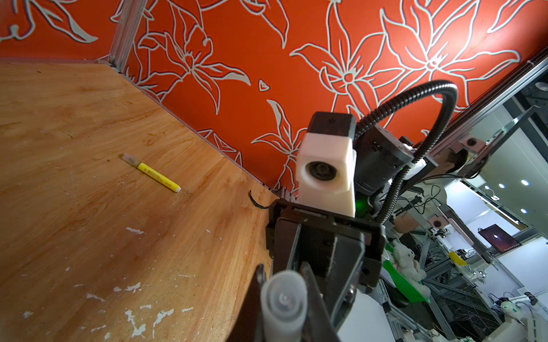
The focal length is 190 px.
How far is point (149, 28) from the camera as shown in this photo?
62.3cm

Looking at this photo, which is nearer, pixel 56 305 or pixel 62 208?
pixel 56 305

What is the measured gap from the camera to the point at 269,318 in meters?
0.062

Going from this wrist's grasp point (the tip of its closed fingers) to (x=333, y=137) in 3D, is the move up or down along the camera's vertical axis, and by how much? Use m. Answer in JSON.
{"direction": "up", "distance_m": 0.066}

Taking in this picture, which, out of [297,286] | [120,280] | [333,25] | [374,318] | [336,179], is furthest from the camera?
[374,318]

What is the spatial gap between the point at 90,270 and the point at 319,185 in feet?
1.152

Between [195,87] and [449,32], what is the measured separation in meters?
0.807

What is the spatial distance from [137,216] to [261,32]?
572mm

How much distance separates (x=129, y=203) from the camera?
0.368 m

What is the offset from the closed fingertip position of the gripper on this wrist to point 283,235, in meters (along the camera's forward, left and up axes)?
(0.059, -0.005, -0.002)

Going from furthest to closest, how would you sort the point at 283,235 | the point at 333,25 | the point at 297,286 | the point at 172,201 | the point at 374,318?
1. the point at 374,318
2. the point at 333,25
3. the point at 172,201
4. the point at 283,235
5. the point at 297,286

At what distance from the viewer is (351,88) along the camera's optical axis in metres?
0.639

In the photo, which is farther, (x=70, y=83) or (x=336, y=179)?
(x=70, y=83)

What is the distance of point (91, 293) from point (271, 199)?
49.2 cm

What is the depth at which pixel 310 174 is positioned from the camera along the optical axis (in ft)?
0.453

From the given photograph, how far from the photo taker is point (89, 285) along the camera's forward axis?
263 millimetres

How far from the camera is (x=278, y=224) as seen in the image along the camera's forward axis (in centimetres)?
16.0

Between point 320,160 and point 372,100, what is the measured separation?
0.635 meters

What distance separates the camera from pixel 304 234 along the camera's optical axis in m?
0.163

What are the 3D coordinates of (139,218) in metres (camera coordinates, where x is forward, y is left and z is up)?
(0.363, 0.264, -0.095)

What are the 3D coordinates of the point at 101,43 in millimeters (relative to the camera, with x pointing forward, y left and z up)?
(587, 542, 345)

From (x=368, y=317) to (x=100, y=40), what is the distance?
45.32 inches

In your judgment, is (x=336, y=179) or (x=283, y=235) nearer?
(x=336, y=179)

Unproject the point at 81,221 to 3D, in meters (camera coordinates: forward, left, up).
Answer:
(0.304, 0.312, -0.085)

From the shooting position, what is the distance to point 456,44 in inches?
22.14

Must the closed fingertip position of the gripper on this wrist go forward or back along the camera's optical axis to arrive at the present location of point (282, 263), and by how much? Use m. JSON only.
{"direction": "forward", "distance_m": 0.044}

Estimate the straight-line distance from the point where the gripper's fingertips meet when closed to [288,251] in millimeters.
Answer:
51
